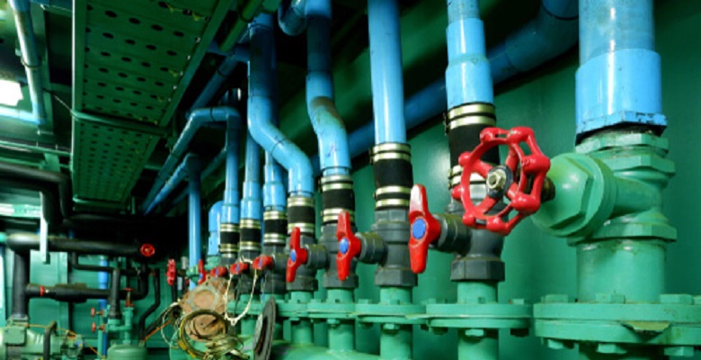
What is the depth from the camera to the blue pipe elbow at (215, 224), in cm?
325.6
